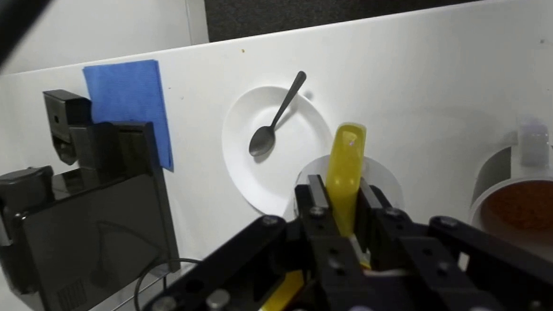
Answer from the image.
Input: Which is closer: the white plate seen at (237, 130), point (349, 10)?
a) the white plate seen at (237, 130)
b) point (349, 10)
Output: a) the white plate seen at (237, 130)
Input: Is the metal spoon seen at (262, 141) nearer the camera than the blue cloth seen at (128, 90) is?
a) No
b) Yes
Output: b) Yes
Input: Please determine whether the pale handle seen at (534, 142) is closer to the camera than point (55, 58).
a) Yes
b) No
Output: a) Yes
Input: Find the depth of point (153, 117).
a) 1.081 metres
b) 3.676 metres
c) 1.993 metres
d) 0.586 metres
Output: d) 0.586 metres
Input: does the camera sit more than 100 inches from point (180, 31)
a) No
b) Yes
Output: a) No
